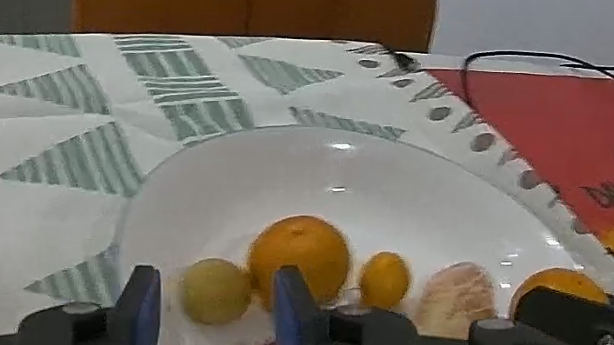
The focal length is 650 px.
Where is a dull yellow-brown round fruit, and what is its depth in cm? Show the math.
Position in the image: (214, 286)
Edge pixels: (182, 291), (250, 291)
Size in the image = 250 − 182 = 68 px
True size ≈ 2.6 cm
Distance = focal length × true size ÷ size in the image = 650 × 2.6 ÷ 68 = 24.9 cm
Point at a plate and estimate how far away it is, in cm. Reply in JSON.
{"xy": [407, 200], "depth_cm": 31.6}
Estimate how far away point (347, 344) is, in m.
0.102
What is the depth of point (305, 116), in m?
0.414
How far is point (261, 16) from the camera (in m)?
0.795
